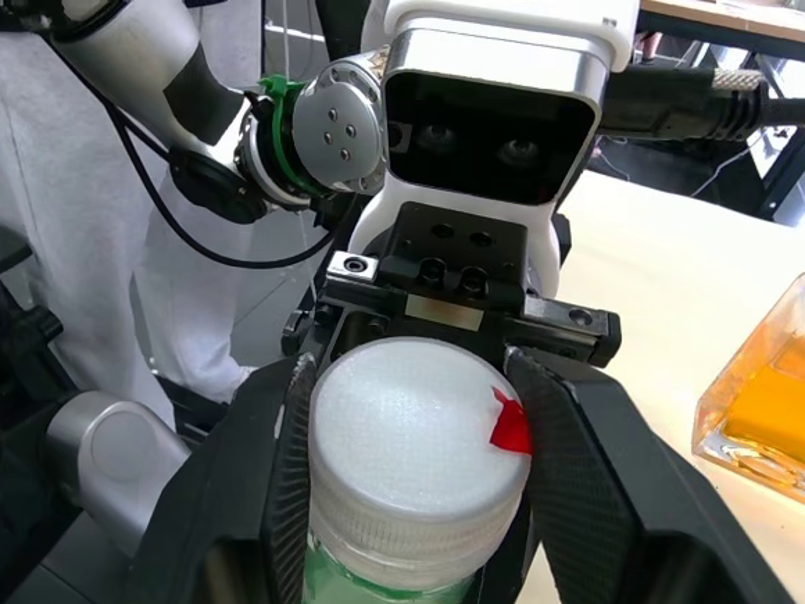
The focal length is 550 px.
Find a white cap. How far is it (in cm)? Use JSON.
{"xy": [414, 492], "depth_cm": 8.1}
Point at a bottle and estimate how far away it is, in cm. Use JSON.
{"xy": [751, 413], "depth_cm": 32.4}
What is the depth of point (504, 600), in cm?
10.5
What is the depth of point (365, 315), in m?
0.14
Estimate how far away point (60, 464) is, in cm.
41.5
